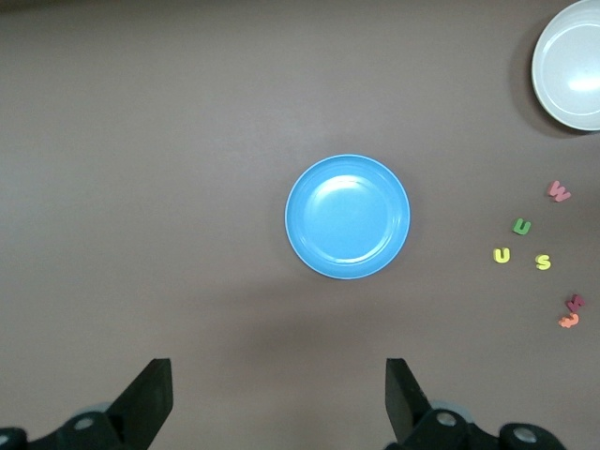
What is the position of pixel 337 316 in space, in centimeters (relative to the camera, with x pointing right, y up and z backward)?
(5.8, -14.7, -61.4)

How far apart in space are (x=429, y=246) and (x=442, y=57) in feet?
0.996

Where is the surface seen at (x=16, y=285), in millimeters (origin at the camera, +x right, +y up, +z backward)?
(-482, -95, -606)

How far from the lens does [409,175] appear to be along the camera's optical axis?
0.593 m

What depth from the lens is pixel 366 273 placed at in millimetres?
584

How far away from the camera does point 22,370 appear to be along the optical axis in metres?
0.620

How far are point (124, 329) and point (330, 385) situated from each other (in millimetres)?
365

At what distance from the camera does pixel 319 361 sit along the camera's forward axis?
62.1cm

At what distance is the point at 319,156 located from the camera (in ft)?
1.933

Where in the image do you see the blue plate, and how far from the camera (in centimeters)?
(347, 216), 59.2 centimeters

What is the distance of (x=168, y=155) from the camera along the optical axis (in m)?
0.587

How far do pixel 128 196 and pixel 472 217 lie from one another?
0.567 m

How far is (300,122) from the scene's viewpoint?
1.916 feet

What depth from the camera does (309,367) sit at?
62.2 cm

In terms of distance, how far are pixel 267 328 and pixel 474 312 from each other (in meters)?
0.353

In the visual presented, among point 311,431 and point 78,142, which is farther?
point 311,431

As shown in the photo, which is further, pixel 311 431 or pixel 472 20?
pixel 311 431
